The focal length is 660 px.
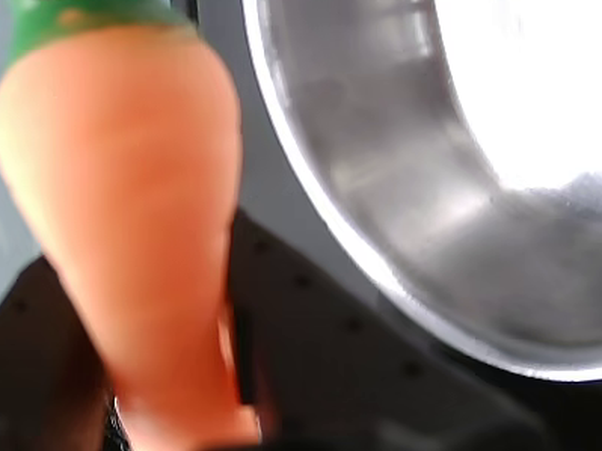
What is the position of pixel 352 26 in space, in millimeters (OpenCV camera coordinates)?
(24, -89, 278)

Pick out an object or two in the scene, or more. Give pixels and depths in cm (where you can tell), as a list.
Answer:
- carrot [127,205]
- steel pan [385,190]: 28.3 cm

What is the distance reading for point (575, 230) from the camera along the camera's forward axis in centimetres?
26.9

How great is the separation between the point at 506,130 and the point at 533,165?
2.0cm

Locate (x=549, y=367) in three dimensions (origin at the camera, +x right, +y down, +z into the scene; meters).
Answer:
(0.087, 0.046, 0.204)

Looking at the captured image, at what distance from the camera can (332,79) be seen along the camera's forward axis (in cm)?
27.9

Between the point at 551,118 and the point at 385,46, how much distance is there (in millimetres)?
83

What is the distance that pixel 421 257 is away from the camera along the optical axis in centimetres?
26.9

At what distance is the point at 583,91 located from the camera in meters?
0.255

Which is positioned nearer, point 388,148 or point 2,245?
point 388,148

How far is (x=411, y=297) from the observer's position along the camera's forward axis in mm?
254

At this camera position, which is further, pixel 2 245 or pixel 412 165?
pixel 2 245

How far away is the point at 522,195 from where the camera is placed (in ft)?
0.942

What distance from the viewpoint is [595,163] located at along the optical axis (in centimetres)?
26.2

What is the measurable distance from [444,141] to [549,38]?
0.243 ft

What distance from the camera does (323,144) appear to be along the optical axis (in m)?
0.278

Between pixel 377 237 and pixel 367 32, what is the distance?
0.093 m
